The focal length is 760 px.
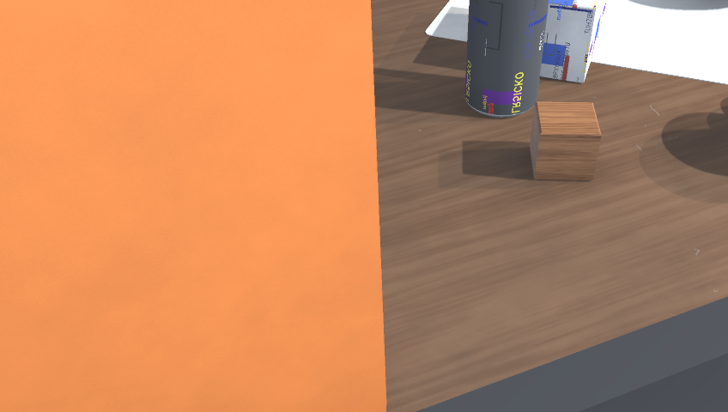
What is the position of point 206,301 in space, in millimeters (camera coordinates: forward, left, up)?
(328, 68, -41)

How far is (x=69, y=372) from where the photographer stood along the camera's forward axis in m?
0.316

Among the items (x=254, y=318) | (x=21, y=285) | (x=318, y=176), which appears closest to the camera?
(x=21, y=285)

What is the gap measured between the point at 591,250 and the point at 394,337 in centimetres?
16.3

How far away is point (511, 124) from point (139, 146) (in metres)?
0.456

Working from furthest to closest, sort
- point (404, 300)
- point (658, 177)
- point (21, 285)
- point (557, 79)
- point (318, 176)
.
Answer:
point (557, 79), point (658, 177), point (404, 300), point (318, 176), point (21, 285)

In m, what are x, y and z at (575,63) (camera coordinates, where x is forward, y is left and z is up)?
(0.706, -0.197, 0.133)

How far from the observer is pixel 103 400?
0.334 m

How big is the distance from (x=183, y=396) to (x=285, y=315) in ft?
0.201

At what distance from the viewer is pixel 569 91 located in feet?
2.323

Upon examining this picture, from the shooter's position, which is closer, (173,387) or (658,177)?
(173,387)

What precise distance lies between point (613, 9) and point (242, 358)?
643 millimetres

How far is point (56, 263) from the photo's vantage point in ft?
0.926

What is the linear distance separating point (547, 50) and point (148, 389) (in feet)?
1.668

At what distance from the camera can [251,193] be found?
0.305m

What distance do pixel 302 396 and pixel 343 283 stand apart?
0.076 m

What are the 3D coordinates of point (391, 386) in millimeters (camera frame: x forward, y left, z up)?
(460, -16, -110)

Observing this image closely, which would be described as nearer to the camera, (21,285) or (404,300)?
(21,285)

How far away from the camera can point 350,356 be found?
0.396m

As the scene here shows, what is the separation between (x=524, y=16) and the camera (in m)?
0.613

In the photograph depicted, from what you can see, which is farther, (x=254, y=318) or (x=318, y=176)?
(x=254, y=318)

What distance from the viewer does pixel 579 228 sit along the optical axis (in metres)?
0.562

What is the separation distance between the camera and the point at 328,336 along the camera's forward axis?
1.243ft
